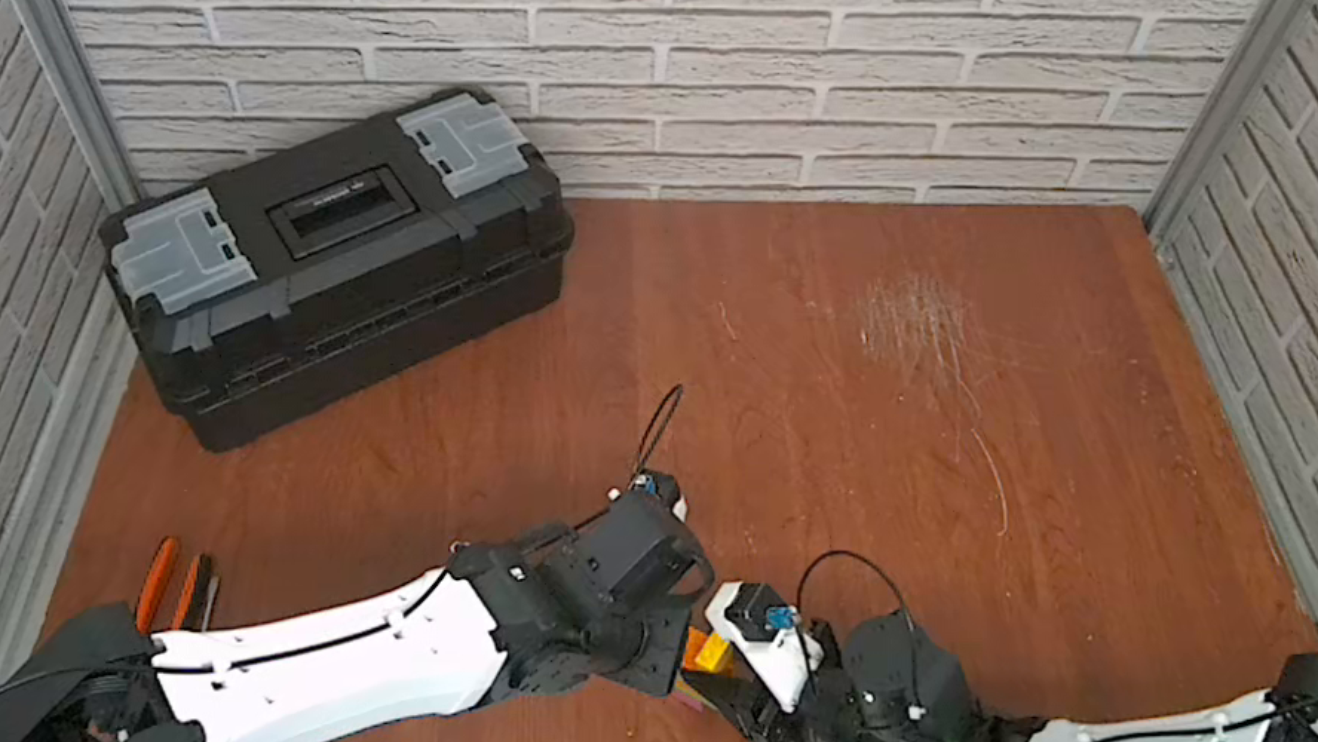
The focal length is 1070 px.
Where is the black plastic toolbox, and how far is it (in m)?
(272, 313), 0.926 m
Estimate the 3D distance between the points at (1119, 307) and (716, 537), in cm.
53.7
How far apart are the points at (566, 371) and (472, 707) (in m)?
0.535
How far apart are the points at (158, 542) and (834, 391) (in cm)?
65.4
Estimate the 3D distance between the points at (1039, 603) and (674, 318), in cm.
44.2
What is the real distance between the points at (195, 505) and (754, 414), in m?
0.543
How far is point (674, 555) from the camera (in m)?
0.650
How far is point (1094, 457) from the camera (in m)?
1.036
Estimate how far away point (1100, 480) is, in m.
1.011
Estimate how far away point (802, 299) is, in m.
1.163
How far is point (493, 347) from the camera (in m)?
1.115
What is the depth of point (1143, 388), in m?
1.090
